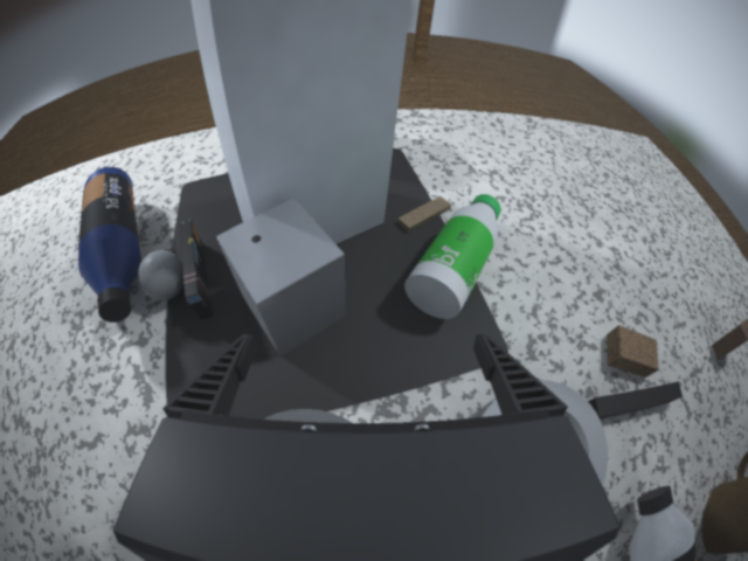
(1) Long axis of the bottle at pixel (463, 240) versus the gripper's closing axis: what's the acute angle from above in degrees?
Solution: 57
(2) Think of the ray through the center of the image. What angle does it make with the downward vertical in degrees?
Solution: 34
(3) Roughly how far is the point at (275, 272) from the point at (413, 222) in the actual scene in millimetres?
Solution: 167
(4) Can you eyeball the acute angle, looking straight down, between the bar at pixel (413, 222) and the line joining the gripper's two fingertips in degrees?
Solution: 38
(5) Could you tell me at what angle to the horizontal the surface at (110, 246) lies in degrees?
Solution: 41
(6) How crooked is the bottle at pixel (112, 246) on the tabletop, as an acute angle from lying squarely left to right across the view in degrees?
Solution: 57
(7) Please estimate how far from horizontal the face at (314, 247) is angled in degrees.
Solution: 0
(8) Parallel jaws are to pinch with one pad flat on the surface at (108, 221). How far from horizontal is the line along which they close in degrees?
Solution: 62
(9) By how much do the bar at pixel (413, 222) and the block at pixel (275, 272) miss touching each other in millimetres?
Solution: 100
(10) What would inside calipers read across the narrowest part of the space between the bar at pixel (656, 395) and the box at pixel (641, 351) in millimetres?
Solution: 14
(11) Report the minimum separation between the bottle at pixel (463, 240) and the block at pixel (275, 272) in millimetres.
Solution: 48
